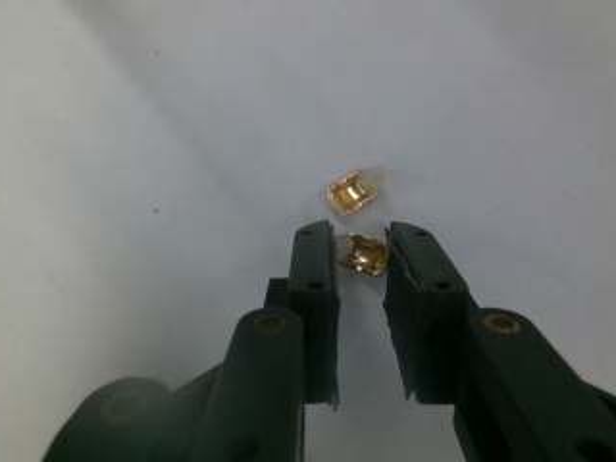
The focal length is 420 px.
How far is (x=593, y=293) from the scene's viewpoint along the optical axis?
0.364 ft

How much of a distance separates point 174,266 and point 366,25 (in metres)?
0.087

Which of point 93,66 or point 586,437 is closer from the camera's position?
point 586,437

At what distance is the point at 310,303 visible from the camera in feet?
0.248

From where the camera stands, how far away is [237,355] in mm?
64

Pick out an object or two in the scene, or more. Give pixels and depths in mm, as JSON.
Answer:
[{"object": "small gold clip", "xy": [362, 255], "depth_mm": 94}]

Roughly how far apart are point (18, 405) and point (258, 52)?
13.2 cm

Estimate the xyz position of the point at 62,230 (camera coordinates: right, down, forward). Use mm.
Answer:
(-74, 0, 129)

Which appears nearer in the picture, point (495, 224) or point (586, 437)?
point (586, 437)

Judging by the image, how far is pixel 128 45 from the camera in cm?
12.2

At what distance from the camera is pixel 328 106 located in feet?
0.381

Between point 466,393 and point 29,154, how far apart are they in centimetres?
13.5

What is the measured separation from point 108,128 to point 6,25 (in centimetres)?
4.3

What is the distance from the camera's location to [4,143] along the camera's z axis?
129 mm

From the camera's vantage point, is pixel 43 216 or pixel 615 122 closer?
pixel 615 122

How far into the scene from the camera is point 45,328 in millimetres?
132

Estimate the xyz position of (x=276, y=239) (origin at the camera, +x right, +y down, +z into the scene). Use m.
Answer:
(-0.009, 0.002, 0.121)

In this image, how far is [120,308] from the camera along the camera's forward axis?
0.422 ft
